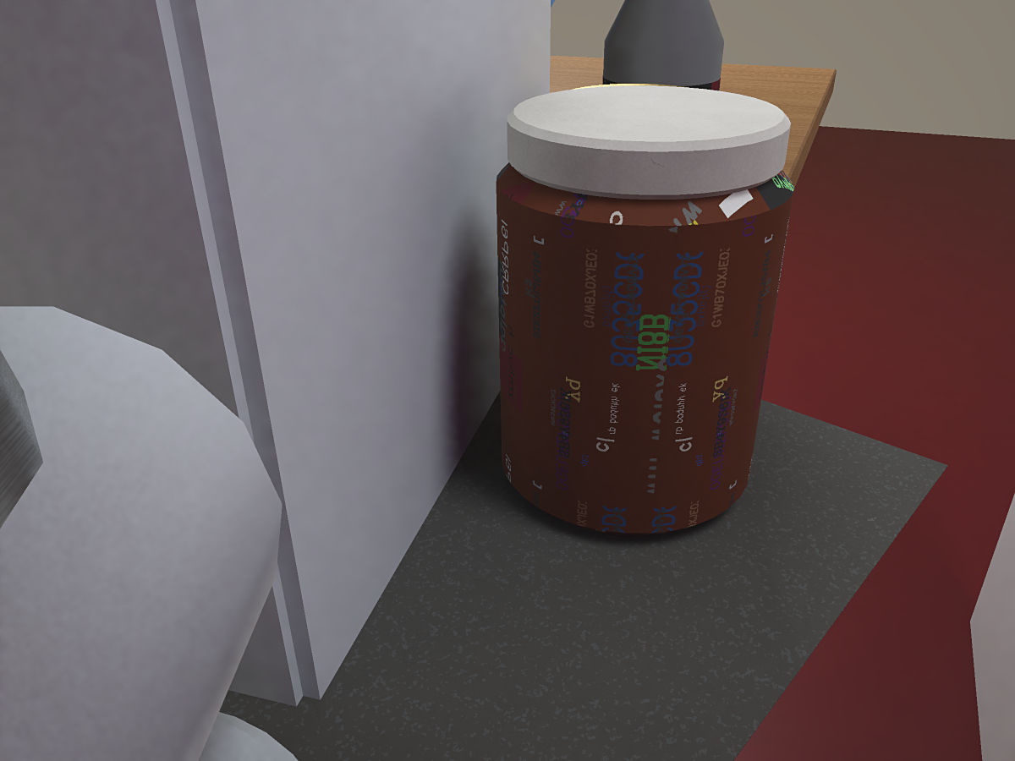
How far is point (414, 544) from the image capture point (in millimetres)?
269

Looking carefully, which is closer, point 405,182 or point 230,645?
point 230,645

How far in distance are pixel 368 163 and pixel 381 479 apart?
88mm

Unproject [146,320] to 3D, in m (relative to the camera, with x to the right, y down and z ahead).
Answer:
(-0.072, -0.012, 0.167)

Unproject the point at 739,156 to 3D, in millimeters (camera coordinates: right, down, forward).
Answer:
(59, -57, 214)

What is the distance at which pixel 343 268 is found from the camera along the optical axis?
0.20 m

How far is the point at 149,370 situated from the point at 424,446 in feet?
0.50

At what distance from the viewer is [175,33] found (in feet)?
0.46

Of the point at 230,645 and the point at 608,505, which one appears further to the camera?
the point at 608,505

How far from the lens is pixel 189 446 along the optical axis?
0.392ft

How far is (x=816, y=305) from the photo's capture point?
94.89 inches

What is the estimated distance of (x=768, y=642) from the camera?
0.23m

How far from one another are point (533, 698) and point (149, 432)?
137 millimetres

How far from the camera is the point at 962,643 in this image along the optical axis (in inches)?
51.21

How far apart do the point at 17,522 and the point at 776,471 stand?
10.17 inches

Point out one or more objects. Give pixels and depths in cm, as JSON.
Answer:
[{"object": "jar", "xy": [638, 299], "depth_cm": 22.5}]

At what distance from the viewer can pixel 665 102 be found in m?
0.25

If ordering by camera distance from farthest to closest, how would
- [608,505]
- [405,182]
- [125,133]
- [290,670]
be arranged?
[608,505] > [405,182] > [290,670] > [125,133]
